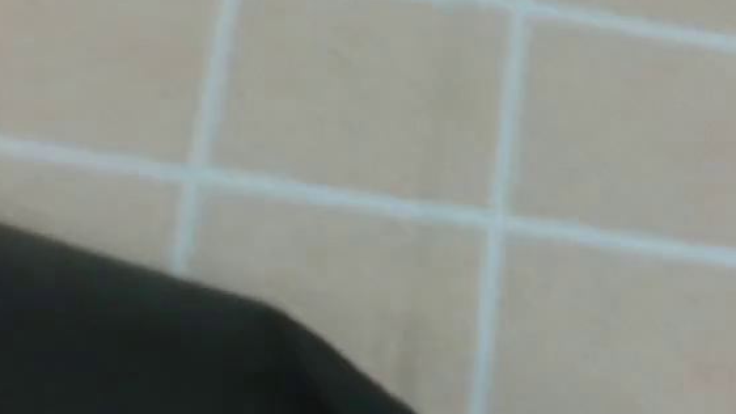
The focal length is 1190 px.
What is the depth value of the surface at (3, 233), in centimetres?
17.5 cm

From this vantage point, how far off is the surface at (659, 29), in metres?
0.198 m

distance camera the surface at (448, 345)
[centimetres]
17.6 cm

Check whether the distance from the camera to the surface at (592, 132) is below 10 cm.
no

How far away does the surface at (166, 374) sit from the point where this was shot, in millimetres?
170 mm

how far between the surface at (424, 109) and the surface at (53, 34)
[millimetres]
57 mm

